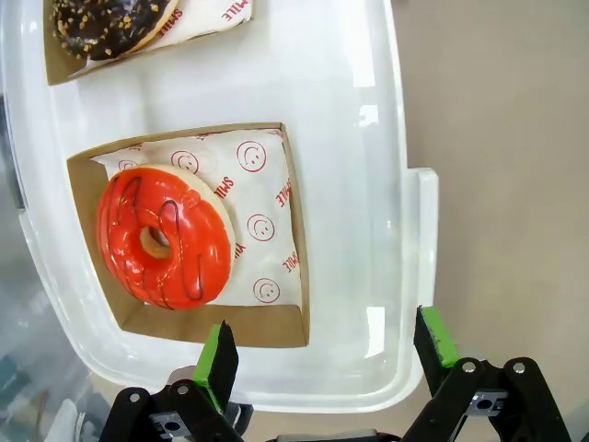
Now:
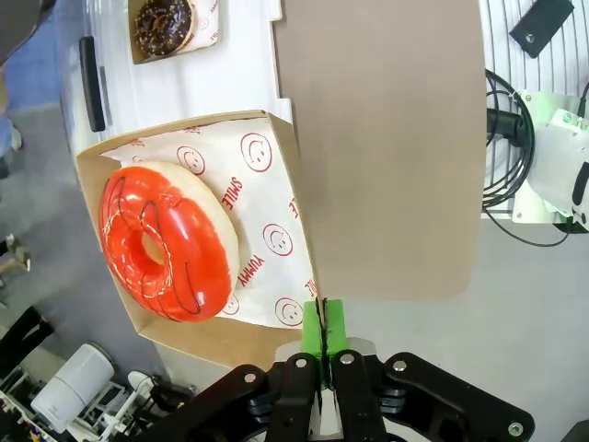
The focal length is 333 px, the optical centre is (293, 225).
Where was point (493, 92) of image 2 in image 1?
out of view
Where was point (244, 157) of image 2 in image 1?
moved
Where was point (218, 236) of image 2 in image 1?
moved
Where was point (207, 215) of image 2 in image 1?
moved
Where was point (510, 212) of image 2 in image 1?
out of view
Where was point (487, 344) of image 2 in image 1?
hidden
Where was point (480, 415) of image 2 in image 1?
on the gripper
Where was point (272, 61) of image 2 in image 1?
[394, 74]
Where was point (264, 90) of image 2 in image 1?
[364, 144]
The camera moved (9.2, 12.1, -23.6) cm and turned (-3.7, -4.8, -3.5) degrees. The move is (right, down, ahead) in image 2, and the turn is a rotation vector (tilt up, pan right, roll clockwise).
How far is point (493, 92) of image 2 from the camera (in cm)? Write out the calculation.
In image 1: out of view, so can't triangulate
Depth by eye ≈ 43.6 cm
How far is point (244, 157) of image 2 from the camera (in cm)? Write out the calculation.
In image 1: it moved, so can't triangulate
Depth by eye ≈ 14.5 cm
